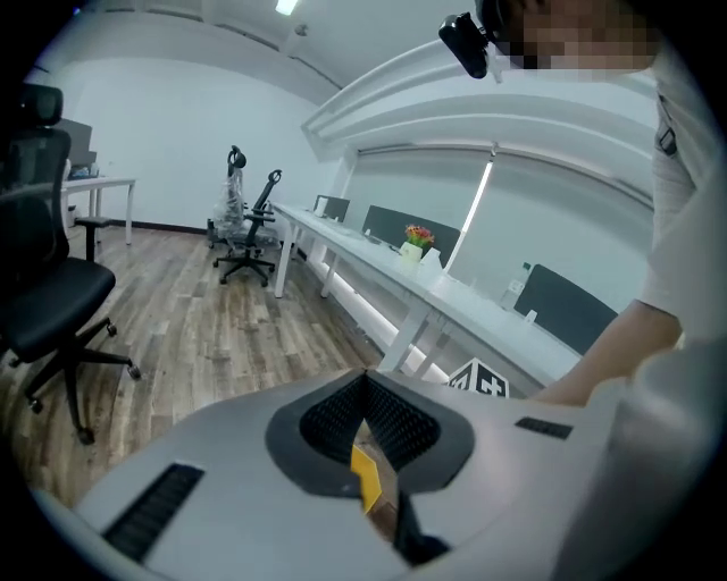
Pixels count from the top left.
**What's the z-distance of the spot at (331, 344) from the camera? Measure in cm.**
About 119 cm

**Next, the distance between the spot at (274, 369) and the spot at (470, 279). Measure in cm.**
About 134 cm

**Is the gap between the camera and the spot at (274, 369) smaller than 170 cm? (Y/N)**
Y

